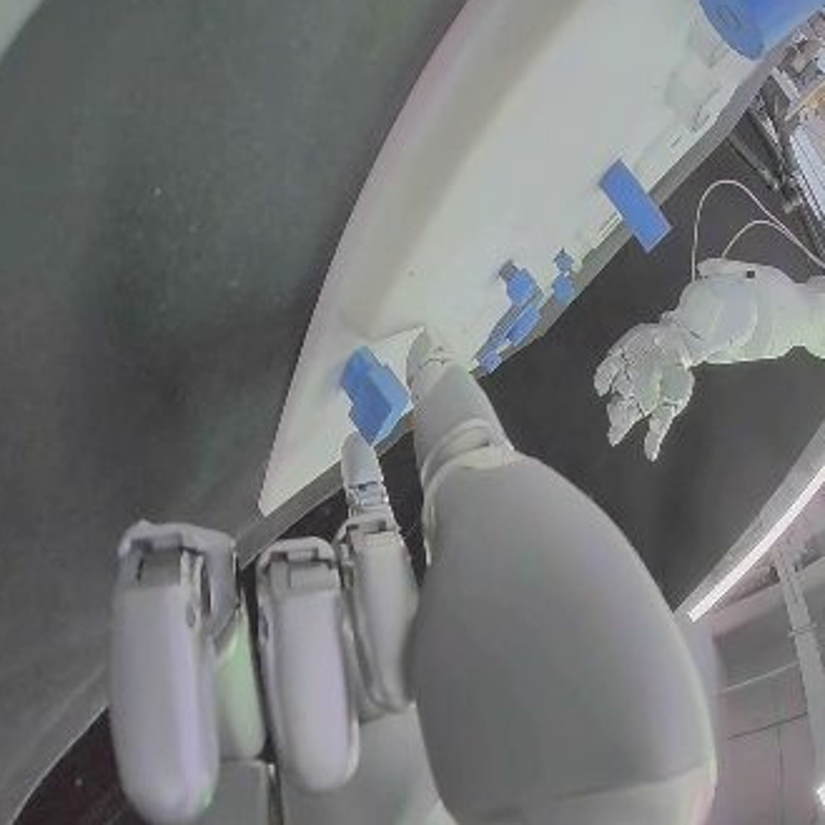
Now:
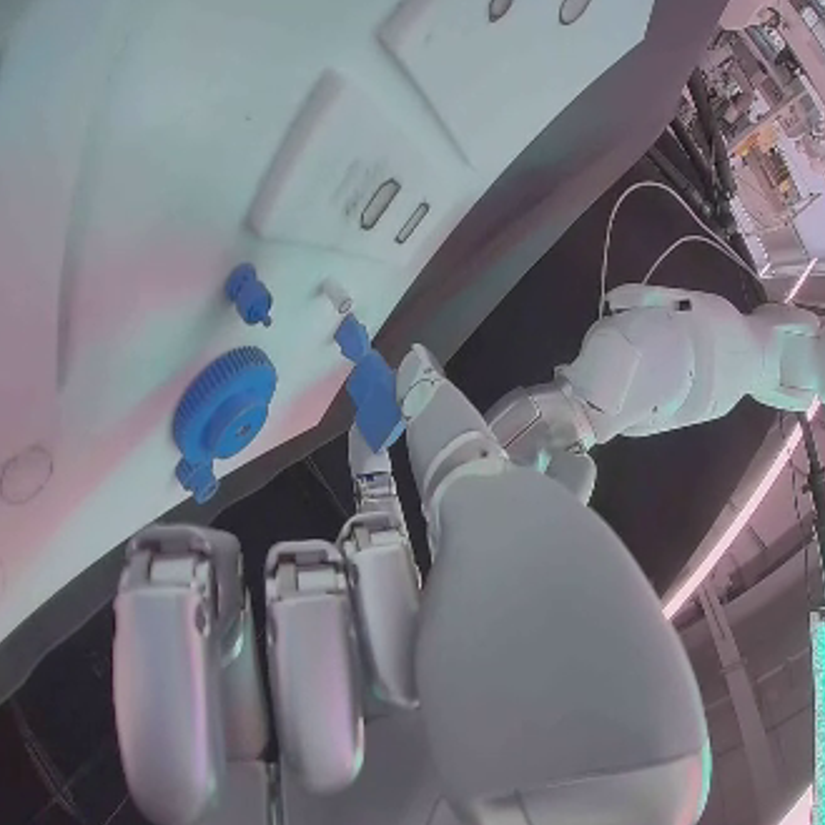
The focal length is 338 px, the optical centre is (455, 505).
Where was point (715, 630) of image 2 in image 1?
[788, 594]
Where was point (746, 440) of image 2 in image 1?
[817, 398]
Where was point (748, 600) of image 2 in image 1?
[822, 567]
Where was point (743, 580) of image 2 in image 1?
[818, 548]
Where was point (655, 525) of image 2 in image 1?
[732, 471]
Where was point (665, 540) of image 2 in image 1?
[741, 486]
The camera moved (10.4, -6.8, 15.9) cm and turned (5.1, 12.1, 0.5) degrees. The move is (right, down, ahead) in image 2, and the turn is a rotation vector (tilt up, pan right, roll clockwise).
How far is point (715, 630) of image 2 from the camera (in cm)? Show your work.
Same point in image 1: (788, 594)
Lens distortion: too large to triangulate
Depth ≈ 209.1 cm
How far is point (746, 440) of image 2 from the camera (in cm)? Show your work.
Same point in image 1: (817, 398)
Lens distortion: too large to triangulate
Depth ≈ 108.1 cm
